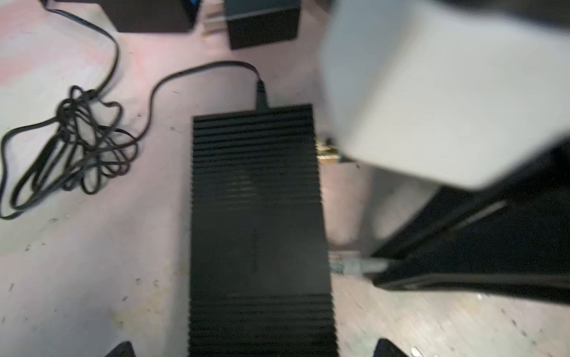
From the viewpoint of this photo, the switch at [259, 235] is 11 cm away.
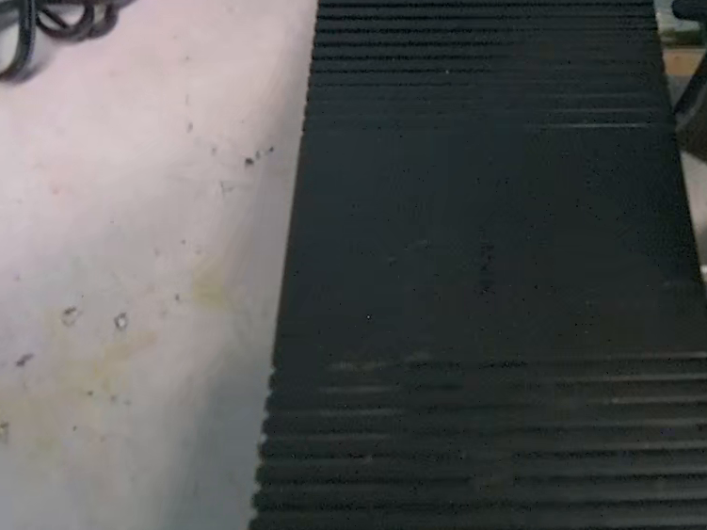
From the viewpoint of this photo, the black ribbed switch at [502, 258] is 10 cm away.
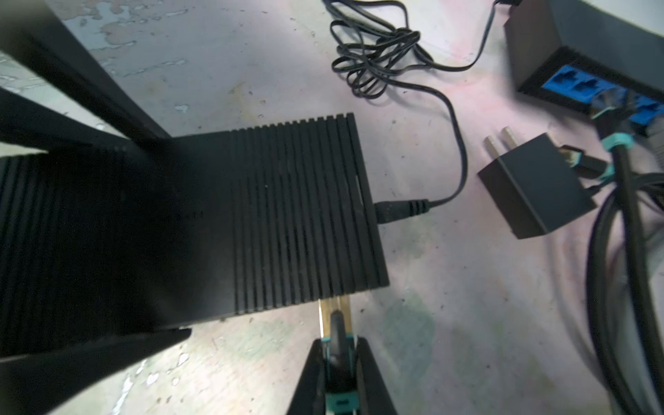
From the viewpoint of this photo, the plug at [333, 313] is 8 cm away.
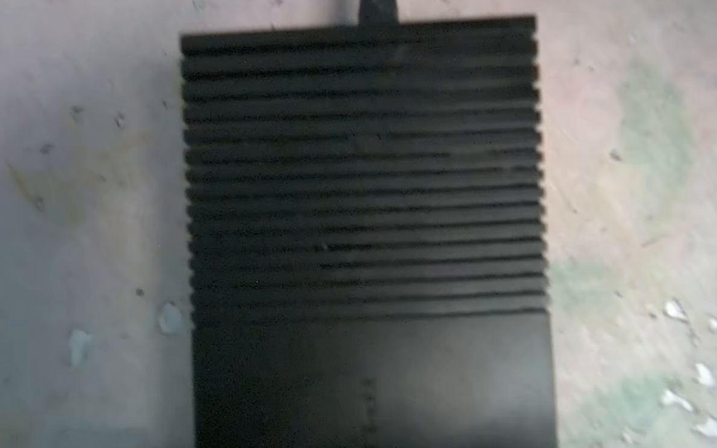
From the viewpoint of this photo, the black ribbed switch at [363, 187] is 7 cm away.
